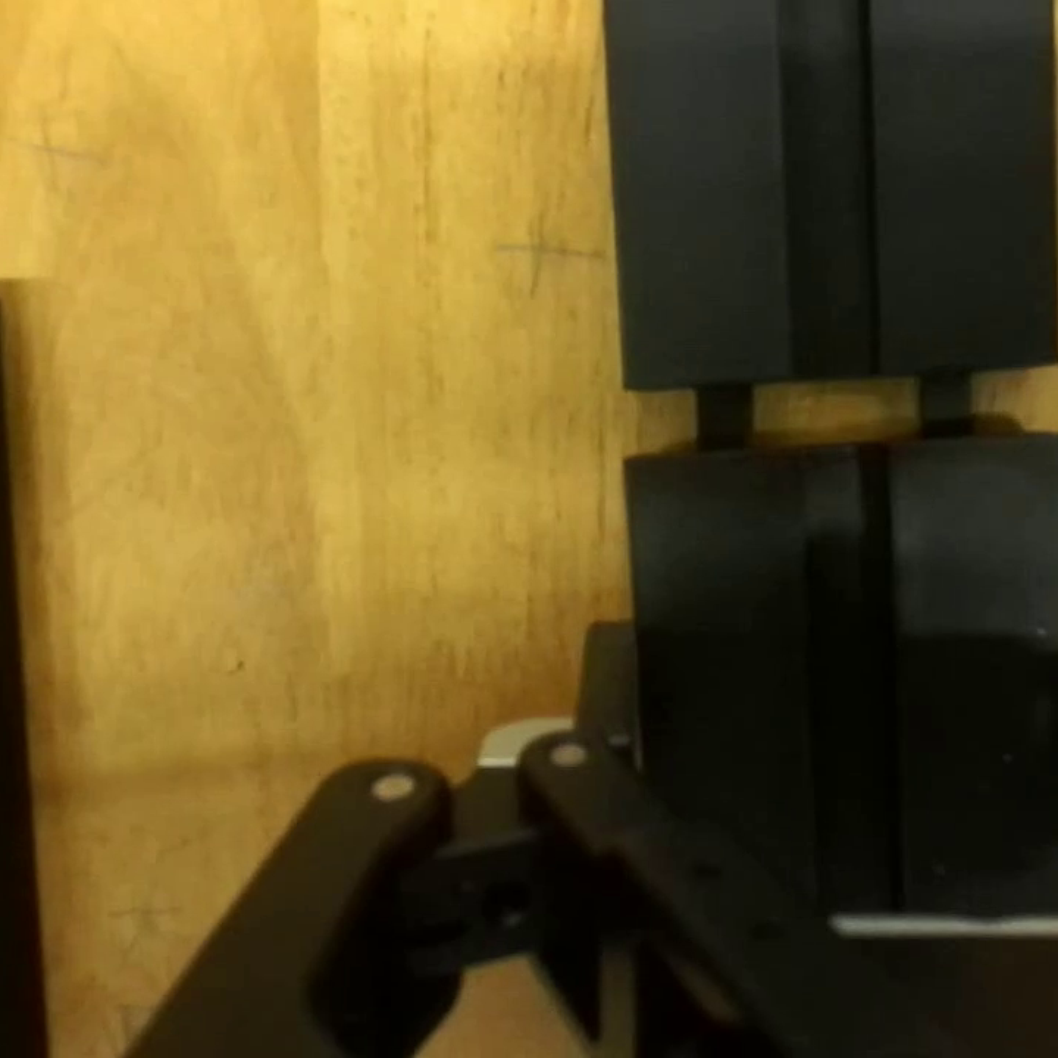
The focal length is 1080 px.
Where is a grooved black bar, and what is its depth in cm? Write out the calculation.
Pixel: (960, 53)
Edge pixels: (875, 187), (1055, 184)
Apparent size = sqrt((1055 - 875)^2 + (187 - 184)^2) = 180 px
Physical size ≈ 2.5 cm
Distance = focal length * physical size / apparent size = 1080 * 2.5 / 180 = 15.0 cm
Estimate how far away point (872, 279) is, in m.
0.159
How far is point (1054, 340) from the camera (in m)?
0.154
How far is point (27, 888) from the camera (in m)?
0.188
